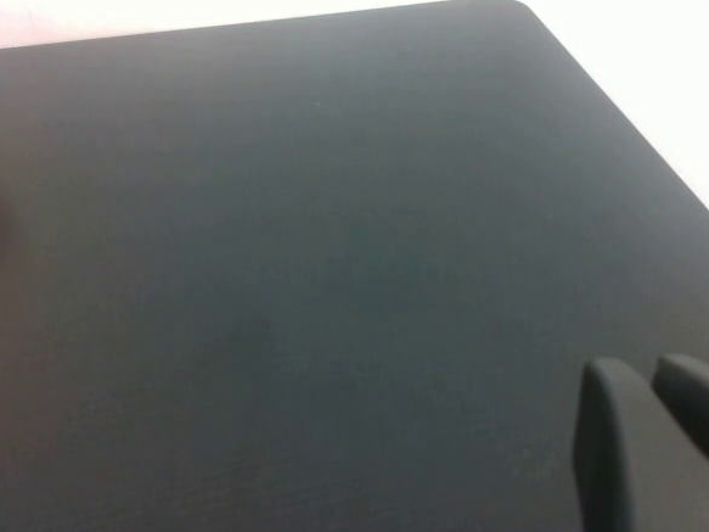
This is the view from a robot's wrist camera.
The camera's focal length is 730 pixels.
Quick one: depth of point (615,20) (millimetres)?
Close to 533 mm.
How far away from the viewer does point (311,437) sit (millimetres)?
Approximately 292 mm.
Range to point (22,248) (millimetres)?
It's 372 mm away.
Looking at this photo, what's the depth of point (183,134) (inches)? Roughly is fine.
Approximately 18 in.
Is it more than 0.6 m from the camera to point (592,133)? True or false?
false
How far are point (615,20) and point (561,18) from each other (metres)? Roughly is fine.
Roughly 0.06 m in a straight line.
